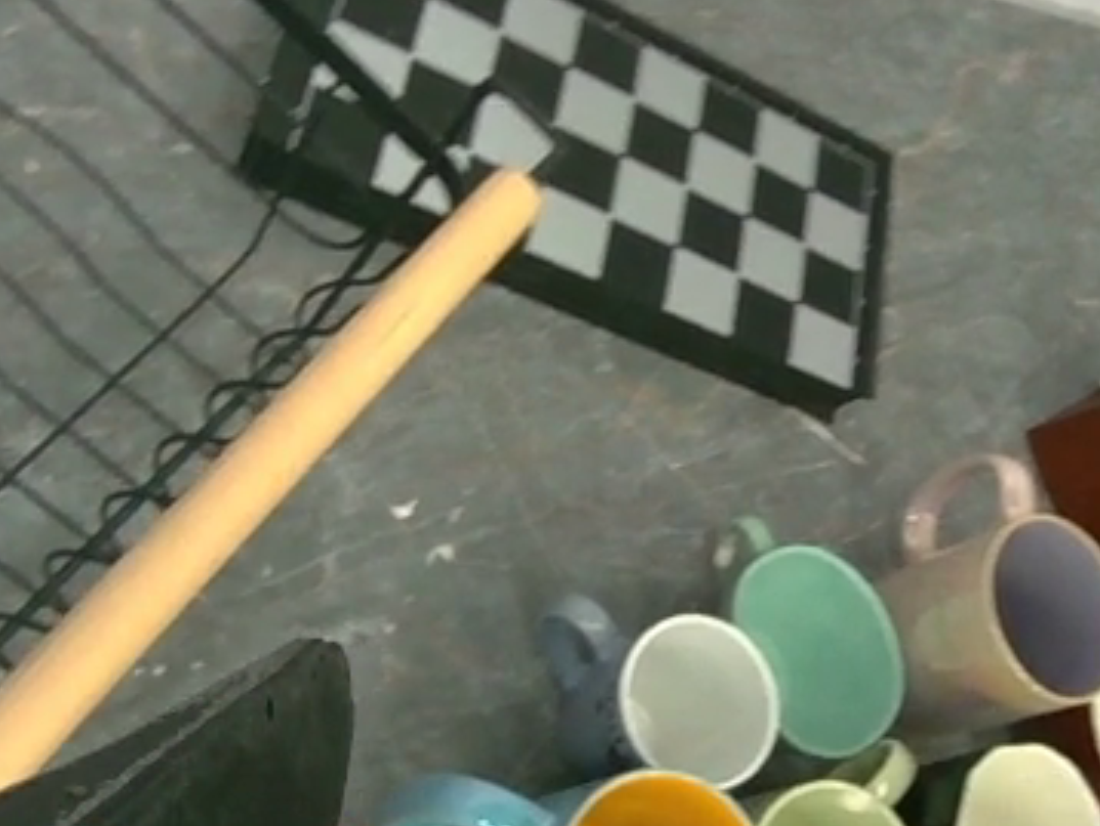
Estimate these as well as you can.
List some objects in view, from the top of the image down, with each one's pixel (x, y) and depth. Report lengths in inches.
light green mug: [831, 643]; 24.4 in
blue mug: [692, 695]; 21.0 in

